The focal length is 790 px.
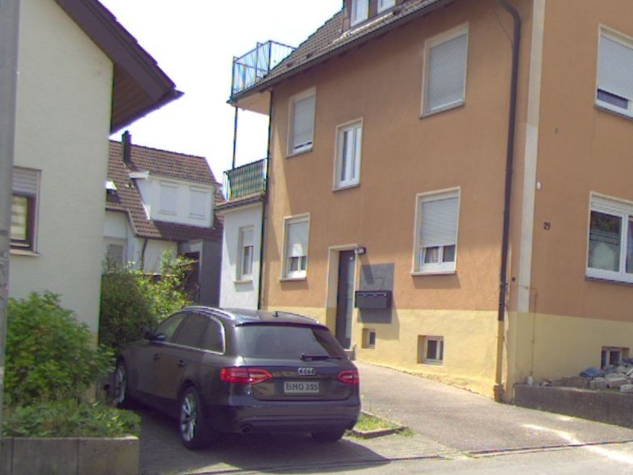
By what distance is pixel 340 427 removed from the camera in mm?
9573

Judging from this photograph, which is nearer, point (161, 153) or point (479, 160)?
point (479, 160)

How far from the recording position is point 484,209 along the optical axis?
1312 centimetres

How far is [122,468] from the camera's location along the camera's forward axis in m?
7.04

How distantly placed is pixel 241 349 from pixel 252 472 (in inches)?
49.4

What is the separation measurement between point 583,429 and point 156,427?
5.47 metres

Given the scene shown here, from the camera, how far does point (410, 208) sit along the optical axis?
49.1 feet

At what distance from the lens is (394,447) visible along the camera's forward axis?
336 inches

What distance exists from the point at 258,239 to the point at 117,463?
43.9ft

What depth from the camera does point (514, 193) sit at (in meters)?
12.6

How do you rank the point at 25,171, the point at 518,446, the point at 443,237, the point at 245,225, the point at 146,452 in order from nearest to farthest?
1. the point at 146,452
2. the point at 518,446
3. the point at 25,171
4. the point at 443,237
5. the point at 245,225

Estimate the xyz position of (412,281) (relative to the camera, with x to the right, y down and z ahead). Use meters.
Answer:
(1.78, 0.76, 14.60)

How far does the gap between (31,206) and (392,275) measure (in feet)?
22.9

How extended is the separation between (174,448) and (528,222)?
6996mm

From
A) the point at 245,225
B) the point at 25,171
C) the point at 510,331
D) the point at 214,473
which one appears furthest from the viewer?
the point at 245,225

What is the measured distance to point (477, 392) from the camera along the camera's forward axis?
1247 cm

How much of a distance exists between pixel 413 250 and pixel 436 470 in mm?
7540

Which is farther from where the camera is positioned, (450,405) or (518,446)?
(450,405)

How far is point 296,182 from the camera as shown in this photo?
62.0 ft

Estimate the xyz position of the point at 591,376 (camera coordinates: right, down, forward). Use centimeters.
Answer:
(423, 202, 1167)

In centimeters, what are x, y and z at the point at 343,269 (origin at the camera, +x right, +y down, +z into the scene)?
(62, 67, 1732)

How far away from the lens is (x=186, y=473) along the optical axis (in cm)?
723

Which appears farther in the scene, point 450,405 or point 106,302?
point 106,302
